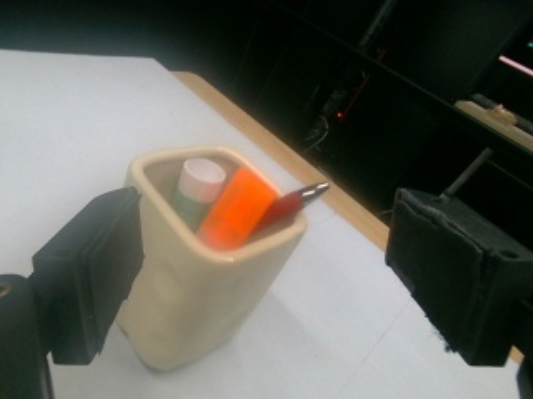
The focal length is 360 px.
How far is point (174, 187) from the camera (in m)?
0.217
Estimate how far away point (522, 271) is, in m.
0.064
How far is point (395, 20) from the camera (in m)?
1.729
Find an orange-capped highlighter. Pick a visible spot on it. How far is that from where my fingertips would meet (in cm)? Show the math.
Where the fingertips would meet: pixel (264, 220), depth ≈ 11.2 cm
Orange-capped highlighter: pixel (247, 197), depth ≈ 18.7 cm
Forward = object depth - fingertip depth = 18.7 - 11.2 = 7.5 cm
Right of the fingertips ≈ -0.3 cm
Down from the fingertips ≈ -0.8 cm
Total distance = √(forward² + right² + down²) = √(7.5² + (-0.3)² + (-0.8)²) = 7.5 cm
